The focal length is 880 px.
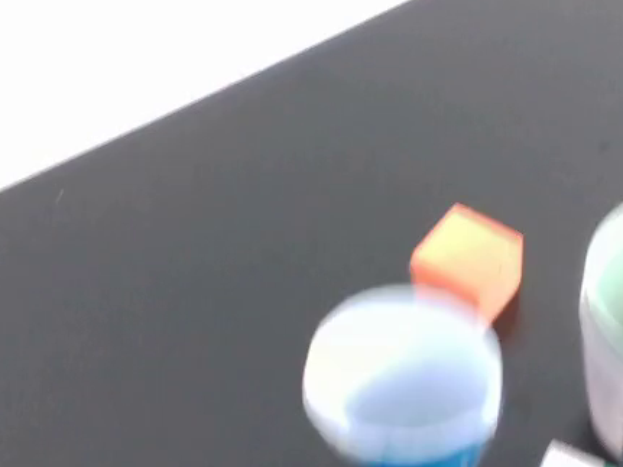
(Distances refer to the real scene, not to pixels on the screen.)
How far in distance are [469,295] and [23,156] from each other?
29.4 cm

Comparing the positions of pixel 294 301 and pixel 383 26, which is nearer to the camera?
pixel 294 301

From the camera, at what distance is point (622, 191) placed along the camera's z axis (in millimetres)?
445

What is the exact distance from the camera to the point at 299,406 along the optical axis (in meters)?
0.391

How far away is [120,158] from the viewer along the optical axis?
53.0cm

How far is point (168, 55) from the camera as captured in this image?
0.542 m

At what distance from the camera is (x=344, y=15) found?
0.587 meters

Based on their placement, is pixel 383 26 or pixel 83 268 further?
pixel 383 26

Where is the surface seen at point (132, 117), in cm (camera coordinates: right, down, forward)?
(-11.0, -7.1, 55.1)

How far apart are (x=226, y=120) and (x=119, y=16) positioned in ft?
0.275

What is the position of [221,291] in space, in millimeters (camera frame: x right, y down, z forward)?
(-45, 29, 446)

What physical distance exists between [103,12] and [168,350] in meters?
0.209

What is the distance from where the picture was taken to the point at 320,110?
20.86 inches

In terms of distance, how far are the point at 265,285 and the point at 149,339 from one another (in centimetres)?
6.2

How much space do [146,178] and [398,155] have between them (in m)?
0.145

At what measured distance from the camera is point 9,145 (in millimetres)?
526

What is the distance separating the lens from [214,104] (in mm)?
550

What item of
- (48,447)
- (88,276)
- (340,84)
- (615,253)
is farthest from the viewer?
(340,84)

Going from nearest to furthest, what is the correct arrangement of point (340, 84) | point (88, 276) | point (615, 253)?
point (615, 253) < point (88, 276) < point (340, 84)

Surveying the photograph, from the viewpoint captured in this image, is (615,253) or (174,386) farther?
(174,386)

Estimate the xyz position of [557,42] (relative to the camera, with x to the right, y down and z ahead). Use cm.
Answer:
(15.0, -11.7, 53.6)

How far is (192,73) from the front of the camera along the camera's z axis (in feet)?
1.803

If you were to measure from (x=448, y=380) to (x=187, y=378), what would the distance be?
0.560 ft
